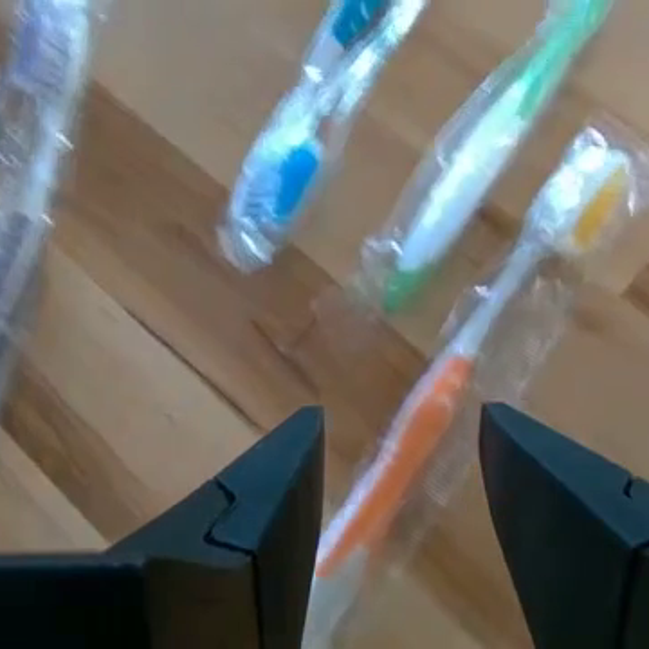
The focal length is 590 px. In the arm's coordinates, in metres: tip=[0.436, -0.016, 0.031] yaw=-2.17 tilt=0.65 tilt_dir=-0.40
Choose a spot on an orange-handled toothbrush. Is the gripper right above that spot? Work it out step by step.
Orange-handled toothbrush: pixel (462, 368)
Going straight down, the gripper lands at: (420, 436)
Error right in the picture: about 0.011 m
Error up in the picture: about 0.017 m
Picture right, in the arm's axes = (cos(yaw), sin(yaw)) = (cos(-2.17), sin(-2.17)) = (-0.564, -0.826)
Picture up, in the arm's axes = (-sin(yaw), cos(yaw)) = (0.826, -0.564)
Move = error right * picture right + error up * picture up = 0.011 * (-0.564, -0.826) + 0.017 * (0.826, -0.564) = (0.008, -0.019) m
New position = tip + move = (0.436, -0.016) + (0.008, -0.019) = (0.444, -0.035) m
Length of the move = sqrt(0.008^2 + (-0.019)^2) = 0.021 m
Lined up (within 0.02 m)? 0.021 >= 0.02, so no
